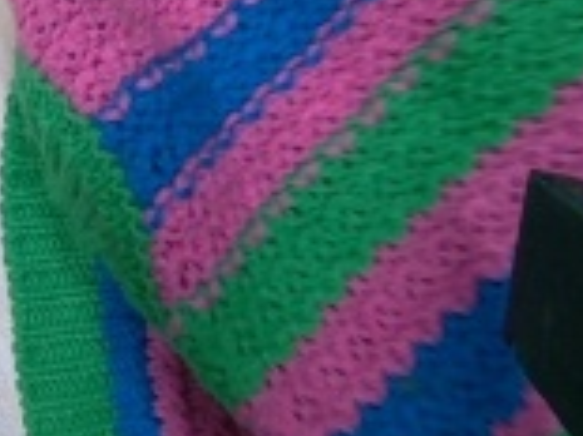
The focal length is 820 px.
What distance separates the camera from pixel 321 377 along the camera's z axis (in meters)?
0.12

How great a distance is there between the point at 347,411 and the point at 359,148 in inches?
1.46

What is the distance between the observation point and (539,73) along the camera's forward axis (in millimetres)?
121

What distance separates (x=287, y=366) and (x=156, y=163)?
34 millimetres

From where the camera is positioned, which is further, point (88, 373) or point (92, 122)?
point (88, 373)

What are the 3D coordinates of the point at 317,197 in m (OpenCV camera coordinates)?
(0.003, -0.003, 0.122)

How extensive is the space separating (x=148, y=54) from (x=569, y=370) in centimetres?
6.8

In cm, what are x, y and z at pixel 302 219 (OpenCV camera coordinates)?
(0.1, 0.0, 12.1)

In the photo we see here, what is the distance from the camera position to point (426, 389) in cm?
12.0

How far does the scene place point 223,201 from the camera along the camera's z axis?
11.7 cm

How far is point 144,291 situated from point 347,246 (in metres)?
0.03

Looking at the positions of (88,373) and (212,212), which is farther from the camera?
(88,373)

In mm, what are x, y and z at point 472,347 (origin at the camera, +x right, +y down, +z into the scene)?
(25, 18, 122)

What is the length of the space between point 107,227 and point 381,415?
4.6 cm

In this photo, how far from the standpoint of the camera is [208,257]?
0.12 m

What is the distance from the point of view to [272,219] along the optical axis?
0.12m

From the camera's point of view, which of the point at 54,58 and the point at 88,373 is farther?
the point at 88,373

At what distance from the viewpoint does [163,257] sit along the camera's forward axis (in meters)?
0.11

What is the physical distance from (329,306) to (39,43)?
0.187 ft

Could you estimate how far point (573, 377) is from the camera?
3.54 inches

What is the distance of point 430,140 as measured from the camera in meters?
0.12
